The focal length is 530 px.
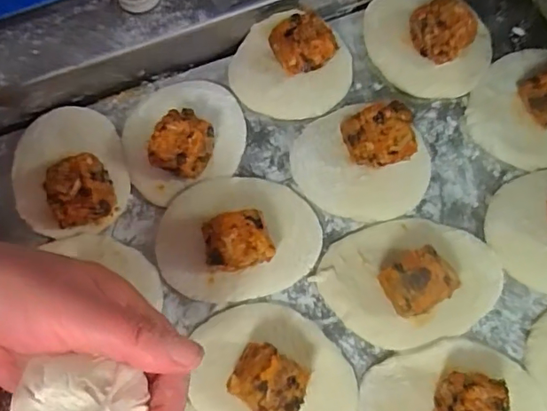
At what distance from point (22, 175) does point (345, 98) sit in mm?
235

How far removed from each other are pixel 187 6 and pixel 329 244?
0.198m

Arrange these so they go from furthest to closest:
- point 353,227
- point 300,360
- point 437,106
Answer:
1. point 437,106
2. point 353,227
3. point 300,360

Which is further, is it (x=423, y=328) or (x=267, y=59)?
(x=267, y=59)

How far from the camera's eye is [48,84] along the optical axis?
36.5cm

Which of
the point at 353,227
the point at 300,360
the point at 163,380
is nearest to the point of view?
the point at 163,380

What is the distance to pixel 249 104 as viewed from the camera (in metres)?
0.382

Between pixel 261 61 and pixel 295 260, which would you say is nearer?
pixel 295 260

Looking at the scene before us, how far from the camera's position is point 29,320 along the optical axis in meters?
0.203

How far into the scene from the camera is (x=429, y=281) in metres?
0.310

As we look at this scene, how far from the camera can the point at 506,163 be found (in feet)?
1.229

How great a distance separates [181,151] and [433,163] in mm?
176

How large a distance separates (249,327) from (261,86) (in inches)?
6.76

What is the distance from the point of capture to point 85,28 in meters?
0.368

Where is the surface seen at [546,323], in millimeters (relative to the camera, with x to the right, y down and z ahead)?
(171, 74, 336)

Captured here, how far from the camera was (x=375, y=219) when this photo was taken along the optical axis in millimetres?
358

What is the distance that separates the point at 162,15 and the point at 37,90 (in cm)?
10.3

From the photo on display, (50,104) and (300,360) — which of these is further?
(50,104)

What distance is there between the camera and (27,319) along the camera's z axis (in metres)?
0.203

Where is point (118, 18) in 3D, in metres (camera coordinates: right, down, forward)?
(-0.110, -0.133, 0.371)

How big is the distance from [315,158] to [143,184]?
0.396 ft

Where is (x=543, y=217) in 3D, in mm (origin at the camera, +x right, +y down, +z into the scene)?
(175, 8, 350)

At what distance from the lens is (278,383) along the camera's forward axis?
29.3 centimetres
